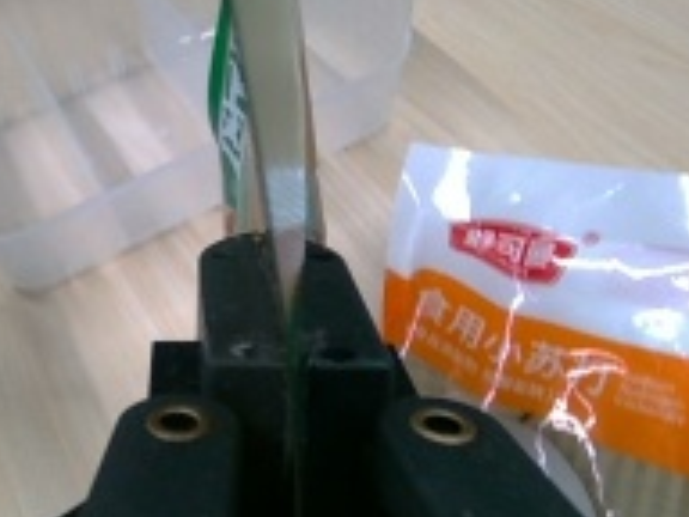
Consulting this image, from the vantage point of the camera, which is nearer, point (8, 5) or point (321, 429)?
point (321, 429)

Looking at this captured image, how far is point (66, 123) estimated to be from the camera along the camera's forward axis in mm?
401

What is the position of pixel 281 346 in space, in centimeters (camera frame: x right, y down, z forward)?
(-0.7, 0.9, 7.9)

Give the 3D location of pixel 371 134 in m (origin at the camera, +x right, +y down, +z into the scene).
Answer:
(0.012, -0.063, 0.404)

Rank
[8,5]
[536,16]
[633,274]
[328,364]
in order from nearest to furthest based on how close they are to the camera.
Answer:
[328,364]
[633,274]
[8,5]
[536,16]

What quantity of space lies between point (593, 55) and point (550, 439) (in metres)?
0.257

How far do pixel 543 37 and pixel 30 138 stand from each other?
29.3 cm

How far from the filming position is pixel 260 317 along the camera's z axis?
8.5 cm

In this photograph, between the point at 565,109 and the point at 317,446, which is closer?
the point at 317,446

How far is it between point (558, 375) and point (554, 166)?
79mm

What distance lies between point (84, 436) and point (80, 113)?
19.7cm

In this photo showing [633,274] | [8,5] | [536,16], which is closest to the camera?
[633,274]

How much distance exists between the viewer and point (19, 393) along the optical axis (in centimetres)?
31.4

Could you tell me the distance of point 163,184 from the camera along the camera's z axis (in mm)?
331

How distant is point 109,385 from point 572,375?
177 mm

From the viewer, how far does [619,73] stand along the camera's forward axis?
447 millimetres

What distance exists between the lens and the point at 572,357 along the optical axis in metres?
0.290

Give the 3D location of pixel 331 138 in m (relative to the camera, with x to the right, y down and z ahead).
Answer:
(-0.007, -0.058, 0.383)

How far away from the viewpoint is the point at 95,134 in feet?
1.342

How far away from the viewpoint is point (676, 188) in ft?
0.961

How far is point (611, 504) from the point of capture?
0.267 m

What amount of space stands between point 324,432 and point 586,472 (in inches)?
8.44

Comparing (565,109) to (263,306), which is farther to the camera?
(565,109)
